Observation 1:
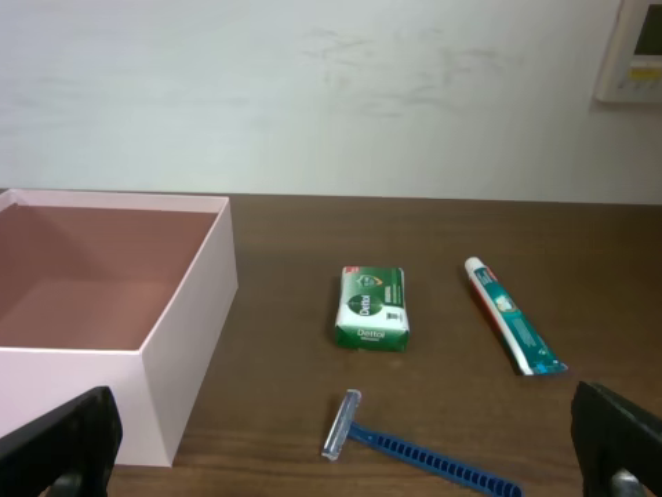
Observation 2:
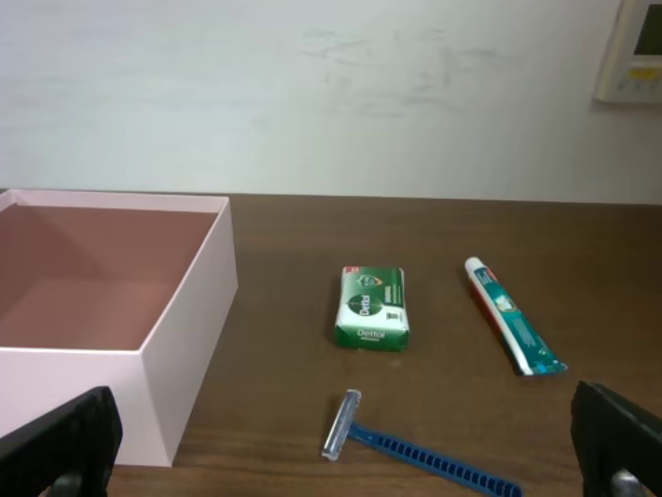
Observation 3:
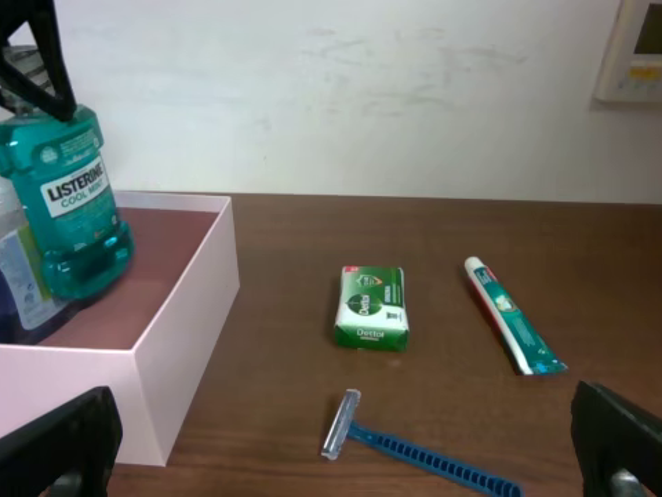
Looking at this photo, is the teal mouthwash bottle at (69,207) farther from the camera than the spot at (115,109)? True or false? false
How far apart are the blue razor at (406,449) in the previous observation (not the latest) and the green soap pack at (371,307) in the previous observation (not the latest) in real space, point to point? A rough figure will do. 0.12 meters
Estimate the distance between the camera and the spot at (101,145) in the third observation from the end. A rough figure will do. 0.60 meters
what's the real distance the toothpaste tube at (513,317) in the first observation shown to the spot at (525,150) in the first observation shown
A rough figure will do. 0.31 meters
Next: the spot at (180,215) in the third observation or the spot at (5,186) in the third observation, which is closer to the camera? the spot at (5,186) in the third observation
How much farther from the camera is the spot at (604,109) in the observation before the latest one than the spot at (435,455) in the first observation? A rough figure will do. 0.29 meters
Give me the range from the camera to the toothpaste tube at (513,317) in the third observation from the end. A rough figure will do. 0.37 meters
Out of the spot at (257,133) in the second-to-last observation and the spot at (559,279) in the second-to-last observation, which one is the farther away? the spot at (257,133) in the second-to-last observation
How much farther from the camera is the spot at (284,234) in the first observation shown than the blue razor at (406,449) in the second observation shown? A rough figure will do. 0.25 meters
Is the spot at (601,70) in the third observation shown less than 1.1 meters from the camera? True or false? true
